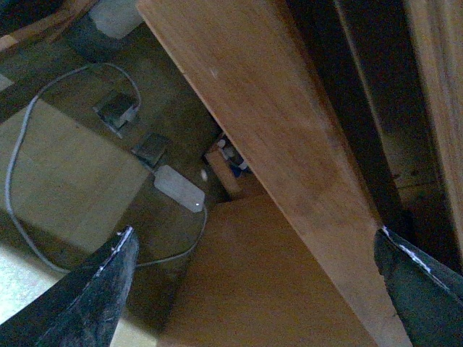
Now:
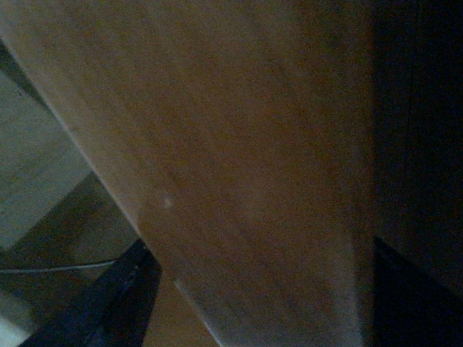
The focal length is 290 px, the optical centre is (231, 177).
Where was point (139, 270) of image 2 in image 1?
on the gripper
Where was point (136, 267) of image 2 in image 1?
on the gripper
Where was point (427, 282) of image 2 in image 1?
on the gripper
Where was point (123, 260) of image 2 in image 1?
on the gripper
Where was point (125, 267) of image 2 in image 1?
on the gripper
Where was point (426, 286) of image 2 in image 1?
on the gripper
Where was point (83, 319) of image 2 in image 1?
on the gripper
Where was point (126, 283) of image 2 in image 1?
on the gripper
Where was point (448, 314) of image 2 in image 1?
on the gripper
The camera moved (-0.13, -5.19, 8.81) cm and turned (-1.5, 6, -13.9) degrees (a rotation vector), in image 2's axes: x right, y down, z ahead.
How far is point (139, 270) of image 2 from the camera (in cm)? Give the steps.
Same point in image 1: it moves with the camera, so can't triangulate
Estimated depth ≈ 7.4 cm
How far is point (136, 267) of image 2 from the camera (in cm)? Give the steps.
Same point in image 1: it moves with the camera, so can't triangulate
Estimated depth ≈ 7.5 cm
